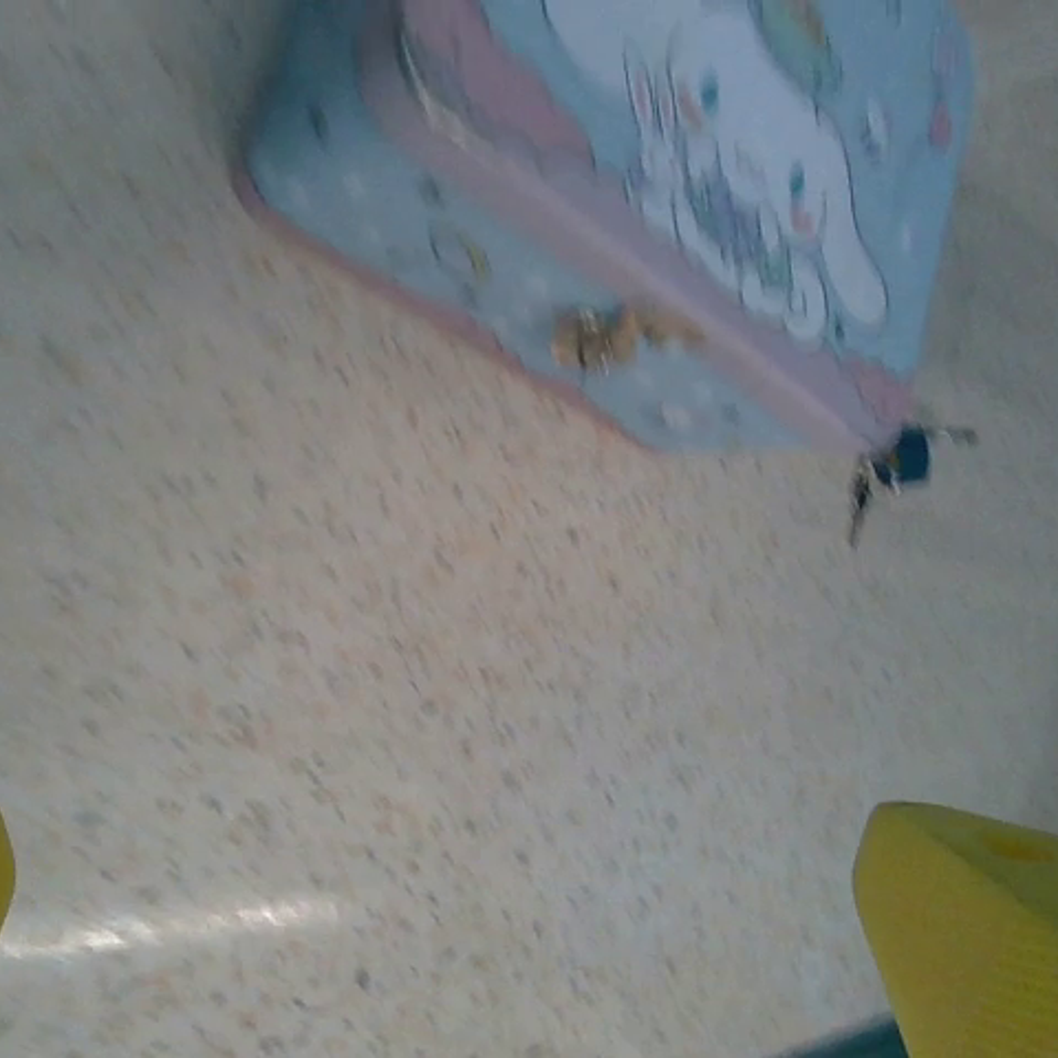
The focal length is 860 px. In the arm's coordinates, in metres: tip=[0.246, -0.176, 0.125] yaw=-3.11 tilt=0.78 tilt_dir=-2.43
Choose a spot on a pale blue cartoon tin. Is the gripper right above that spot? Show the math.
Pale blue cartoon tin: at (710, 177)
Going straight down, the gripper lands at: (111, 679)
Gap right in the picture: about 0.100 m
Gap up in the picture: about 0.107 m
Picture right, in the arm's axes = (cos(yaw), sin(yaw)) = (cos(-3.11), sin(-3.11)) = (-1.000, -0.032)
Picture up, in the arm's axes = (-sin(yaw), cos(yaw)) = (0.032, -1.000)
Move = gap right * picture right + gap up * picture up = 0.100 * (-1.000, -0.032) + 0.107 * (0.032, -1.000) = (-0.097, -0.110) m
New position = tip + move = (0.246, -0.176) + (-0.097, -0.110) = (0.149, -0.286) m
Length of the move = sqrt((-0.097)^2 + (-0.110)^2) = 0.147 m
Lined up (within 0.02 m)? 0.147 >= 0.02, so no
